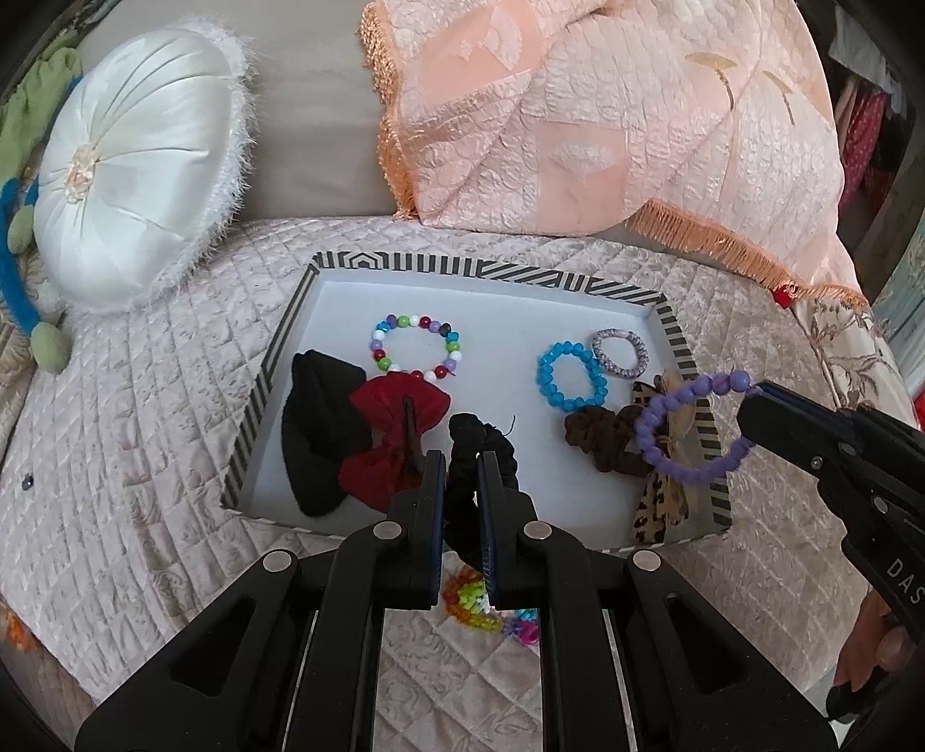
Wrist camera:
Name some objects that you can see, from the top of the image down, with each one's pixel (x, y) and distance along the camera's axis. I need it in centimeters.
- colorful bead bracelet: [451, 337], 27.8 cm
- colorful bead bracelet: [606, 363], 26.9 cm
- blue bead bracelet: [547, 387], 26.1 cm
- red hair bow: [403, 406], 21.3 cm
- brown scrunchie: [602, 433], 22.2 cm
- leopard print bow: [663, 502], 19.0 cm
- colorful bead bracelet: [465, 597], 17.2 cm

